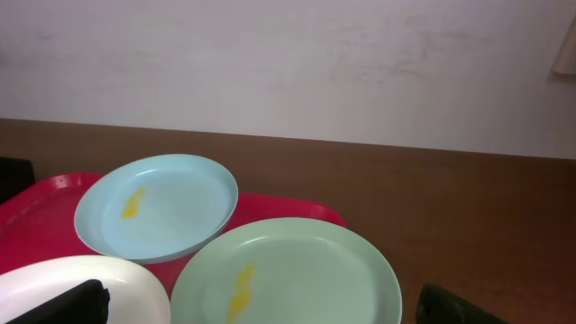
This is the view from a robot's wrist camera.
Q1. How far away from the fingertips is the red tray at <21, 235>?
1: 39.2 cm
2: 25.3 cm
A1. 1: 39.2 cm

Q2. To get my fingers lined up with the blue plate at <155, 209>, which way and how far do I move sideways?
1: right: 13.0 cm
2: left: 13.0 cm
A2. 2: left: 13.0 cm

Q3. What's the approach distance from the fingertips to the blue plate at <155, 209>?
1: 41.6 cm
2: 27.4 cm
3: 18.0 cm
A3. 2: 27.4 cm

